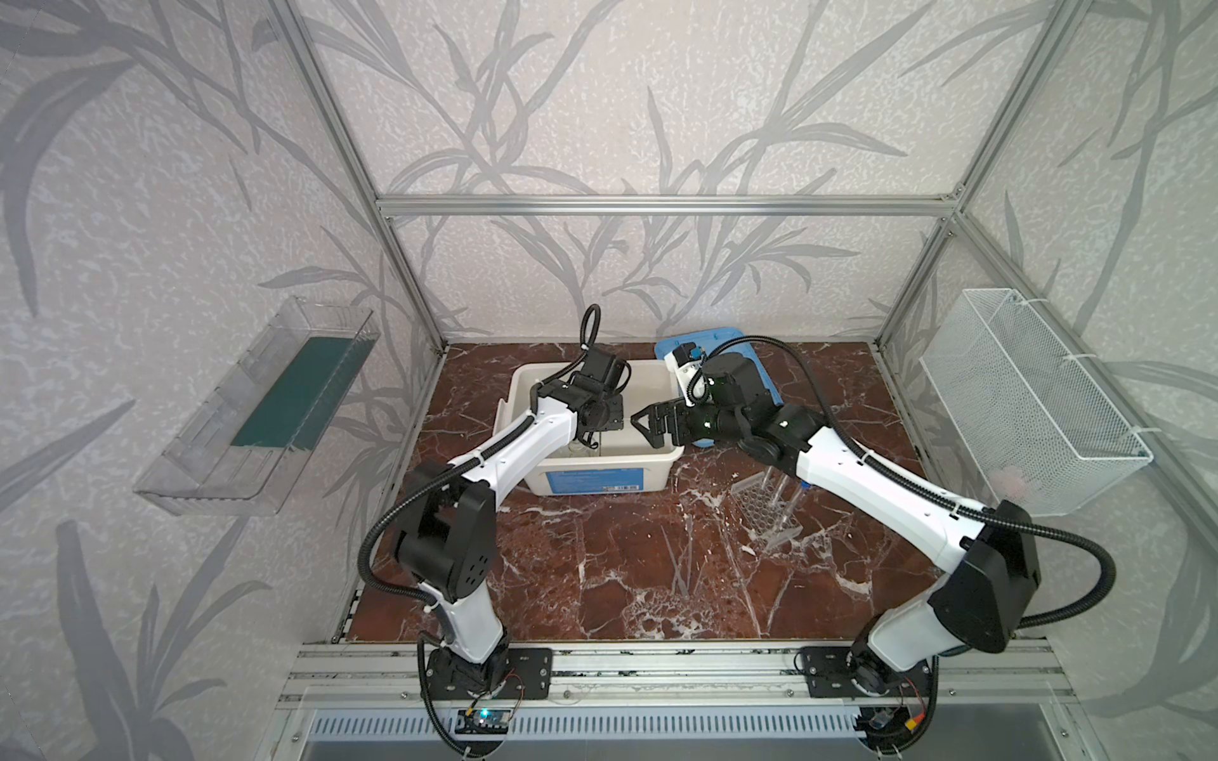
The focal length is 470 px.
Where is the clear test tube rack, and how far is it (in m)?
(763, 503), 0.923 m
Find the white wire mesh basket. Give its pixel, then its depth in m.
(1034, 427), 0.656 m
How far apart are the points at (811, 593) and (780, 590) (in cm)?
5.4
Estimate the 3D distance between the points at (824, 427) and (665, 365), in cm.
25.7
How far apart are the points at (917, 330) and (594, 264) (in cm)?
81.1
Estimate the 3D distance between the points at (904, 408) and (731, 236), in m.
0.61
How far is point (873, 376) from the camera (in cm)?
117.0
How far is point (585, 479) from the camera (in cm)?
88.9
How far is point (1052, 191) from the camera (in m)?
0.78
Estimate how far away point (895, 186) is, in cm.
96.4
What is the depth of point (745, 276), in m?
1.14
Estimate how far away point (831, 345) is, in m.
1.24
